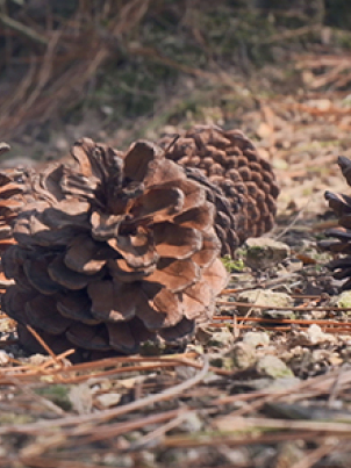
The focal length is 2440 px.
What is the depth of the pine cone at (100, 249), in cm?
131.2
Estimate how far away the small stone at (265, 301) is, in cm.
136.8
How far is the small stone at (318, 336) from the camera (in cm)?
132.1
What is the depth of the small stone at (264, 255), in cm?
144.3
